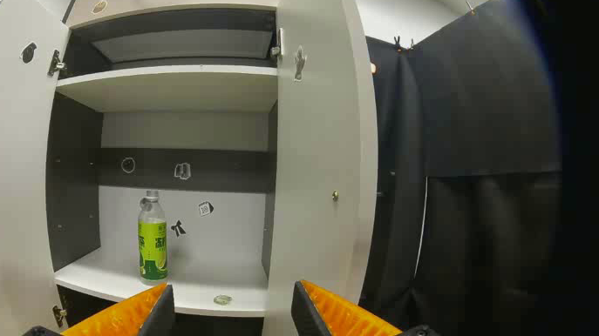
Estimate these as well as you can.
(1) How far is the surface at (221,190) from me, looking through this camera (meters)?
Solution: 0.747 meters
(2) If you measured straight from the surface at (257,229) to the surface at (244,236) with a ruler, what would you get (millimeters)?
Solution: 46 millimeters
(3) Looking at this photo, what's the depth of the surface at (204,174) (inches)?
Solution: 29.1 inches
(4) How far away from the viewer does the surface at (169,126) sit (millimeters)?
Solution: 717 millimeters
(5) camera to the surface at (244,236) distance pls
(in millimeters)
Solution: 750 millimeters
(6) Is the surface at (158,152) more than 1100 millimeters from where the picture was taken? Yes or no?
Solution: no
